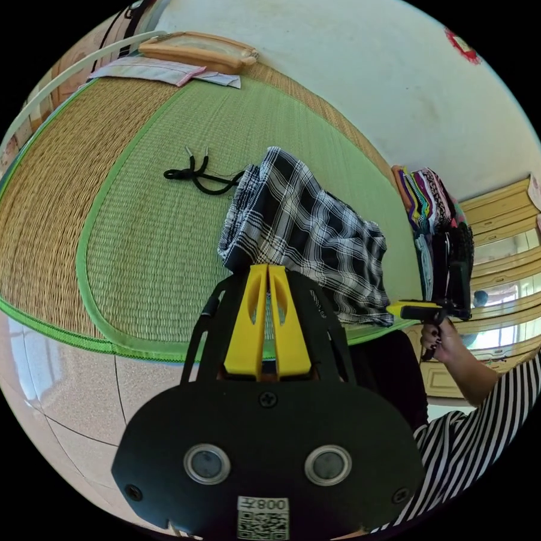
> What's the depth of the point at x=239, y=195 in this frame?
[a] 198.1 centimeters [b] 21.2 centimeters [c] 44.7 centimeters [d] 94.1 centimeters
[b]
> How far does the camera sit from the point at x=337, y=159?
[a] 25.1 centimeters [b] 13.3 centimeters [c] 7.0 centimeters [d] 47.6 centimeters
[d]
> Estimate the true distance between the point at x=239, y=195 and the point at x=245, y=223.
[a] 12.3 centimeters [b] 5.5 centimeters [c] 8.2 centimeters
[b]
> Which object, the point at x=138, y=339 or the point at x=375, y=332, has more distance to the camera?
[a] the point at x=138, y=339 [b] the point at x=375, y=332
[b]
> which is deeper the point at x=345, y=283 or the point at x=245, y=223
[a] the point at x=245, y=223 [b] the point at x=345, y=283
[b]
> Please determine how far apart the point at x=345, y=283 and the point at x=375, y=332 are.
[a] 29.6 centimeters [b] 8.2 centimeters [c] 12.6 centimeters [d] 19.3 centimeters
[d]
> Would you say the point at x=136, y=216 sits under 40 centimeters away from the camera?
[a] Yes [b] No
[a]
